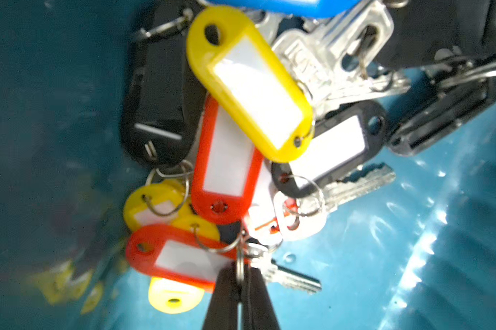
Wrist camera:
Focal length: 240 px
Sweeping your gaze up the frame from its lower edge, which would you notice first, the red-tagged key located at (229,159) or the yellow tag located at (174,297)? the yellow tag
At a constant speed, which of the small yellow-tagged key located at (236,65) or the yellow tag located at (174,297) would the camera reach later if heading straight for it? the yellow tag
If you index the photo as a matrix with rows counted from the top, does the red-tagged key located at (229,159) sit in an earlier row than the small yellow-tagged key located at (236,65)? no
